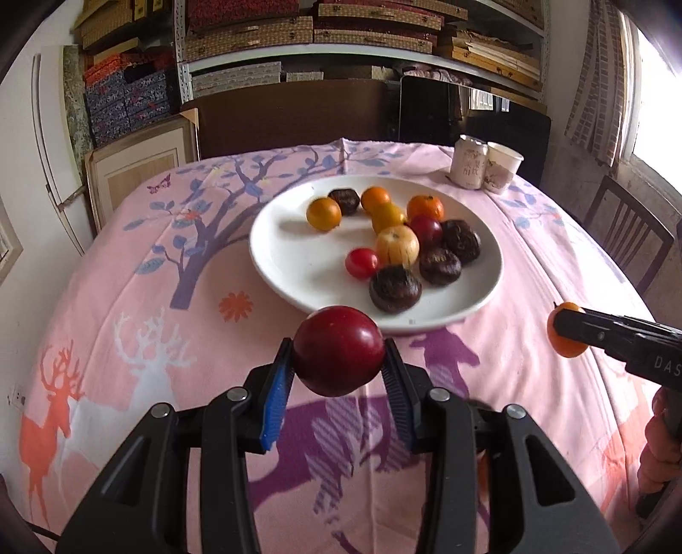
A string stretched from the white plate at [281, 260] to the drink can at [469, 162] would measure 360 millimeters.
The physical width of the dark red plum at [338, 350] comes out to 39 millimeters.
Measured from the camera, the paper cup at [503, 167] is 365 millimeters away.
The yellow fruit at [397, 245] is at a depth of 225 millimeters.
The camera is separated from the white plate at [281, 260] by 245 millimeters.
